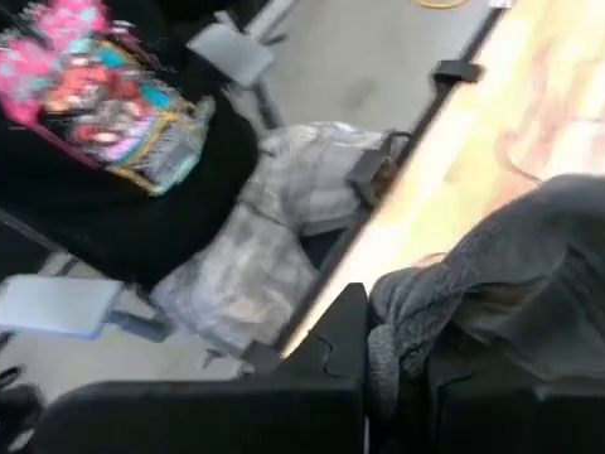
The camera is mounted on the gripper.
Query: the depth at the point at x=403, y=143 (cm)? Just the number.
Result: 47.0
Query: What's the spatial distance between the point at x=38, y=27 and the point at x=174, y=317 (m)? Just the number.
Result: 0.516
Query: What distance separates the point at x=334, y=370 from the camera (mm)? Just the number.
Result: 61
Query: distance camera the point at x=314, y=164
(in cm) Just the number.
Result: 76.3
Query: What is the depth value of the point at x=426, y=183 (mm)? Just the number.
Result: 434
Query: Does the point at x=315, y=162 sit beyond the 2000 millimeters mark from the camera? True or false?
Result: False
